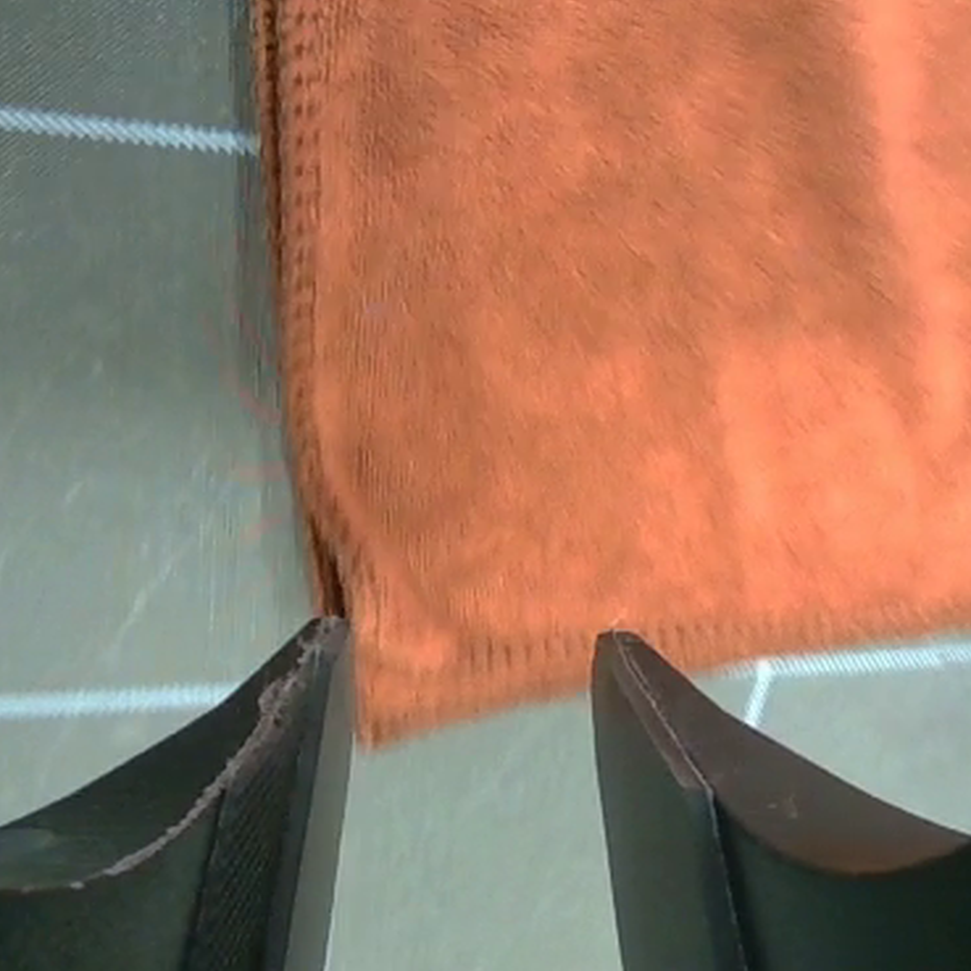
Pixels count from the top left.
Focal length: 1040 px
**The rust-brown towel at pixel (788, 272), left or right of the fingertips, and how much? In m, please.**
0.062 metres right

